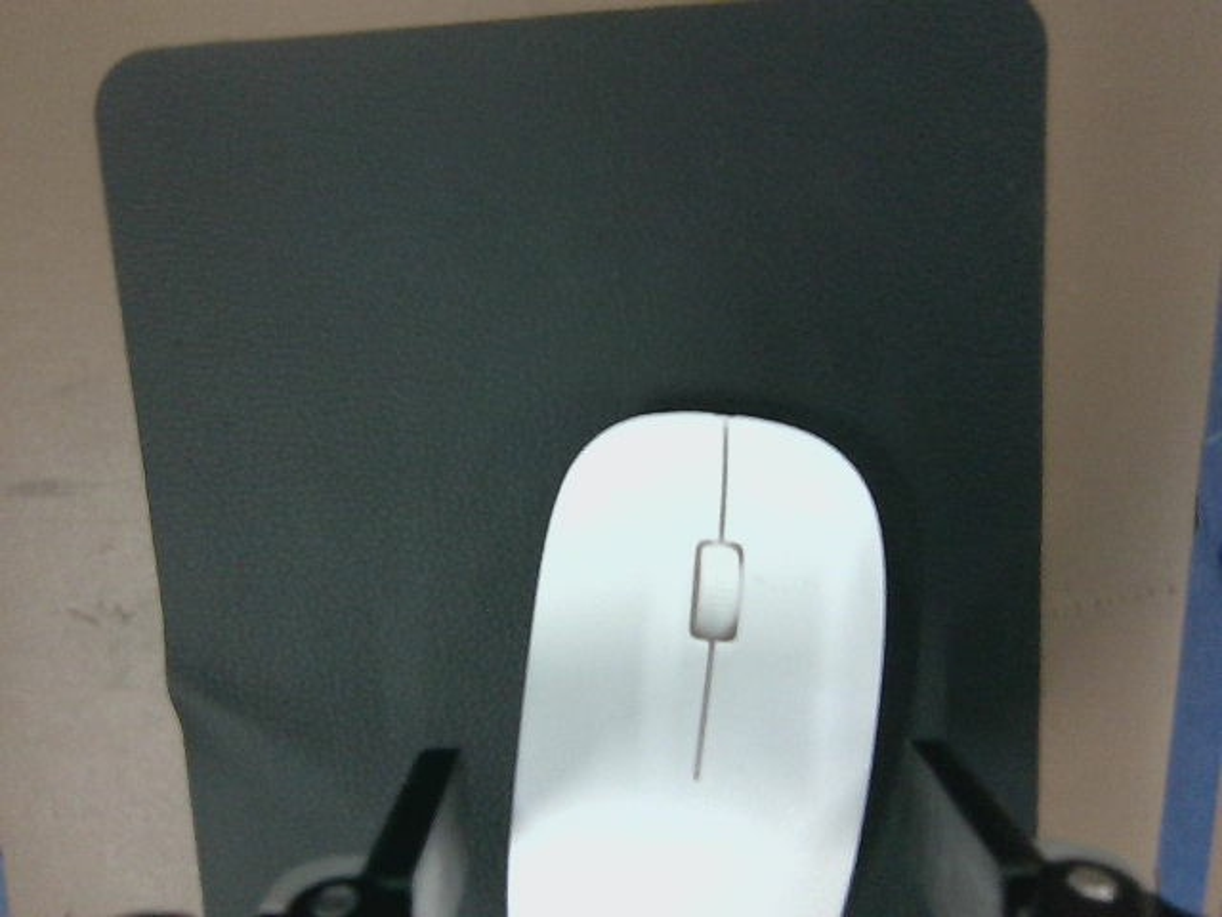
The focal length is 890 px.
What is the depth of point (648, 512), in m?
0.146
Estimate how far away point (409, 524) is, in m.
0.166
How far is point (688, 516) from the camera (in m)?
0.145
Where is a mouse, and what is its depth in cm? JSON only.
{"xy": [701, 688], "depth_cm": 14.6}
